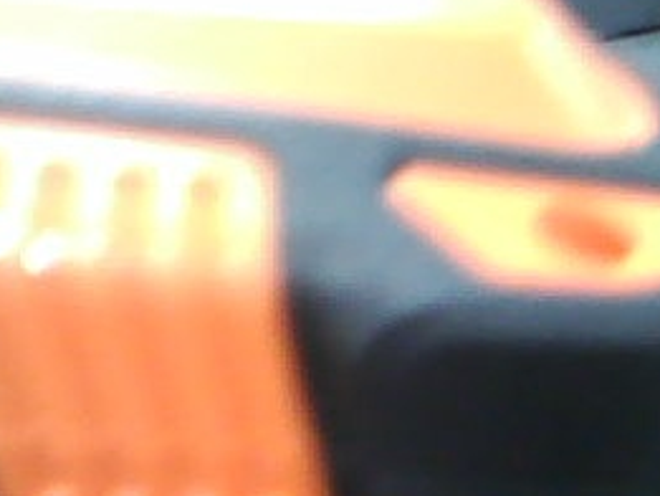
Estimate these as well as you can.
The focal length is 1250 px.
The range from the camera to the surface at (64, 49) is 7.1cm.
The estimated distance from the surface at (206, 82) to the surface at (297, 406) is 1.9cm.
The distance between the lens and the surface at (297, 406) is 7.4cm.
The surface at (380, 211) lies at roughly 6.9cm from the camera.
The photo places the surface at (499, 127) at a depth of 7.4cm.
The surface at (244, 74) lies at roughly 7.1cm from the camera.
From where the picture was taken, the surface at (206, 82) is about 7.0cm away.
